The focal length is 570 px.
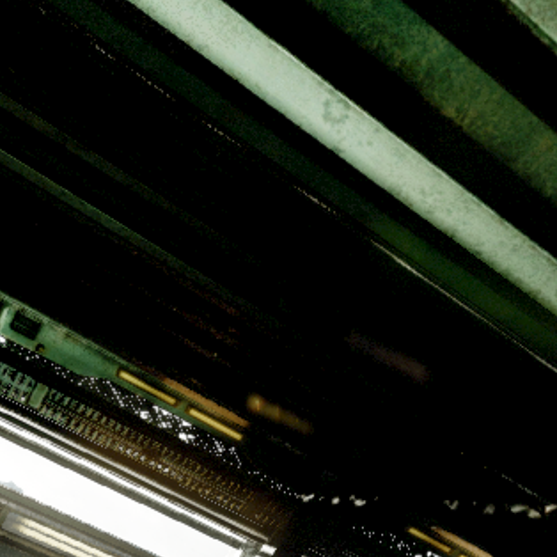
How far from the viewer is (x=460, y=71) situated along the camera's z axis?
922 millimetres

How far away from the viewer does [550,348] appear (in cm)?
123

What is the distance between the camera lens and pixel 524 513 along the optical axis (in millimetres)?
2801

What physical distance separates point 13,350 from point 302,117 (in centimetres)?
539

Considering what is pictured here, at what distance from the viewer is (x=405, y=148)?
3.43ft

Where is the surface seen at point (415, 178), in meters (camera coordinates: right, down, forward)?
(0.26, -0.17, 1.08)

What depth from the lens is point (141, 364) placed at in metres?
5.52

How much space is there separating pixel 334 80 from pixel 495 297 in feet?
1.78

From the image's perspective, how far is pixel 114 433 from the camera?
5813 mm

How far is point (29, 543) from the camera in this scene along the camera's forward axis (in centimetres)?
656

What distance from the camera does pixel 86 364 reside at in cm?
562

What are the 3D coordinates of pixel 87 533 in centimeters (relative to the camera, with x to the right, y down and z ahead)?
(-233, 313, 669)

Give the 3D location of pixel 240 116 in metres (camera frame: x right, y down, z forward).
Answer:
(-0.06, -0.28, 1.14)

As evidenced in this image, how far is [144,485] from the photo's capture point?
20.4 ft

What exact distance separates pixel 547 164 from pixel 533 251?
0.19 metres

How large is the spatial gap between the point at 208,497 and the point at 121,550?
172cm

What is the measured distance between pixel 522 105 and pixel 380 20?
250 mm
